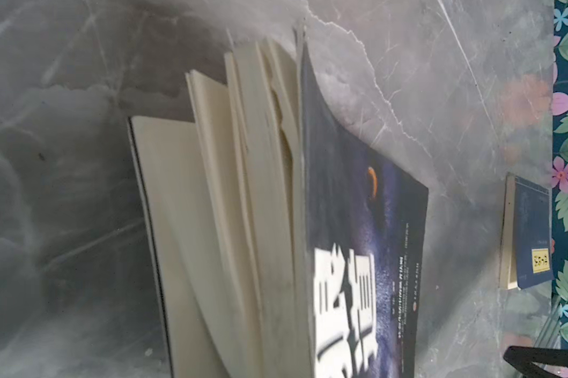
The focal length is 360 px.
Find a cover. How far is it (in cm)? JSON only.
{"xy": [532, 222], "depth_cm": 48.7}
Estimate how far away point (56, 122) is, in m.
0.114
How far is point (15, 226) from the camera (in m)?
0.108
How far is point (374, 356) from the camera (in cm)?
18.0
